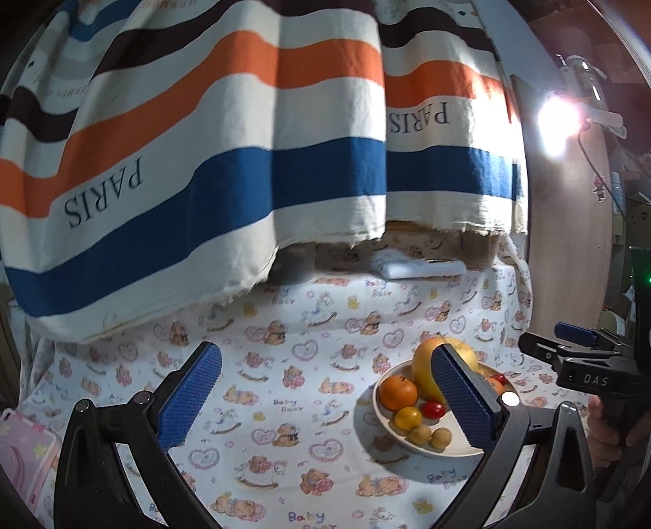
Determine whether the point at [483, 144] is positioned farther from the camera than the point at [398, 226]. No.
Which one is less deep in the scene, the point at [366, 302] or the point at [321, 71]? The point at [321, 71].
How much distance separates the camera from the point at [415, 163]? 345 millimeters.
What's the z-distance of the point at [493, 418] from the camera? 54 millimeters.
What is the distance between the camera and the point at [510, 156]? 280 millimeters.
